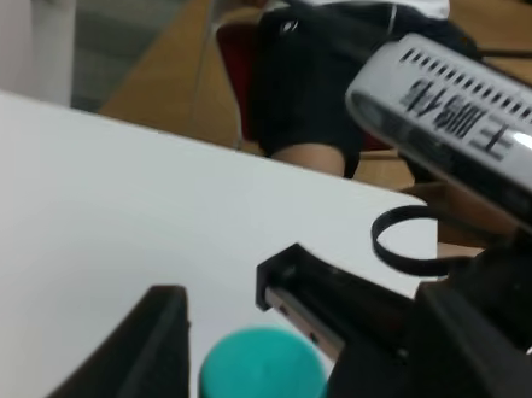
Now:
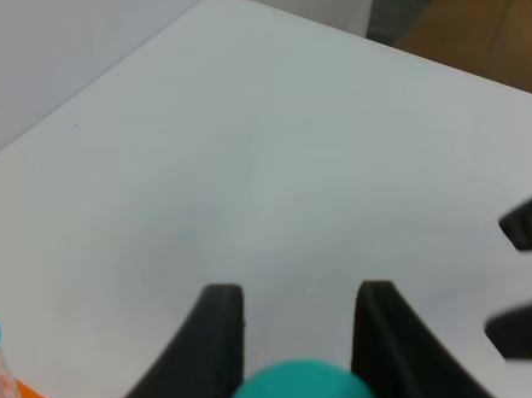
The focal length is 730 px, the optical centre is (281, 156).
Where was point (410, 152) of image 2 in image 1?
[78, 203]
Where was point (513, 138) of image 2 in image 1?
[178, 180]
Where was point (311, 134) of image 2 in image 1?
out of view
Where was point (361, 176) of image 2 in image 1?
[25, 233]
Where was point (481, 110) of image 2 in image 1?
[149, 157]
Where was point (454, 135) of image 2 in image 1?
[122, 183]
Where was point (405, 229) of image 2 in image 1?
[71, 279]
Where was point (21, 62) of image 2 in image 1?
out of view
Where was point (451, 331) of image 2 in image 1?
hidden
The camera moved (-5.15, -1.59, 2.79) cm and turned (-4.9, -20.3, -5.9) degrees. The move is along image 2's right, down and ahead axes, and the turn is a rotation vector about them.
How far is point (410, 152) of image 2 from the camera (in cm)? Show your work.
In image 1: (78, 203)
Lens distortion: small
Without the rotation = (78, 203) rotated by (4.9, 20.3, 5.9) degrees = (341, 132)
Parallax in x = 341 - 410 = -69 px
Pixels from centre = 341 - 281 = 60 px
Depth = (focal length × move right - pixels from centre × move ahead) / parallax = (730 × (-5.15) - 60 × 2.79) / (-69) = (-3759.5 - 167.4) / (-69) = -3926.9 / (-69) = 56.9 cm
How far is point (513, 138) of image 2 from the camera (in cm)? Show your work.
In image 1: (178, 180)
Lens distortion: small
Without the rotation = (178, 180) rotated by (4.9, 20.3, 5.9) degrees = (441, 120)
Parallax in x = 441 - 513 = -72 px
Pixels from centre = 441 - 281 = 160 px
Depth = (focal length × move right - pixels from centre × move ahead) / parallax = (730 × (-5.15) - 160 × 2.79) / (-72) = (-3759.5 - 446.4) / (-72) = -4205.9 / (-72) = 58.4 cm
